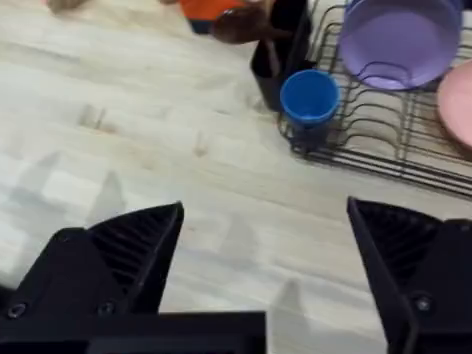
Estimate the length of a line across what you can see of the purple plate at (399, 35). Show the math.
Real size ≈ 17.3 cm
Opposite edges: (339, 45), (458, 45)
Size in the image = 458 − 339 = 119 px
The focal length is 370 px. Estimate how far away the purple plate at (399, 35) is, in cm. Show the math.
Depth = focal length × real size / size in the image = 370 × 17.3 / 119 = 53.8 cm
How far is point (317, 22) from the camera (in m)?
0.695
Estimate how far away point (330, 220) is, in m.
0.560
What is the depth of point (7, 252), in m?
0.593
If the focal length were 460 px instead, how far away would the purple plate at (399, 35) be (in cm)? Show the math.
Depth = focal length × real size / size in the image = 460 × 17.3 / 119 = 66.9 cm
